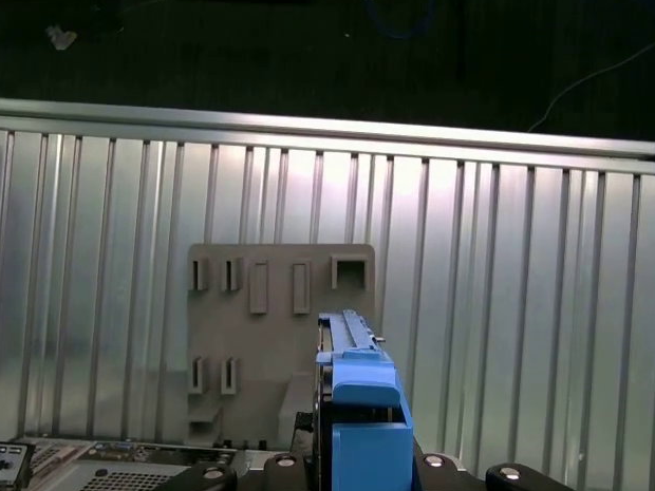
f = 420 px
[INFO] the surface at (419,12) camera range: 51.1 inches
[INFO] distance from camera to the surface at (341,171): 18.5 inches
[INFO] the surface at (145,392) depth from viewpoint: 18.4 inches
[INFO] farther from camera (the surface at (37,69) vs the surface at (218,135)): the surface at (37,69)
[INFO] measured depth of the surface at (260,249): 18.1 inches
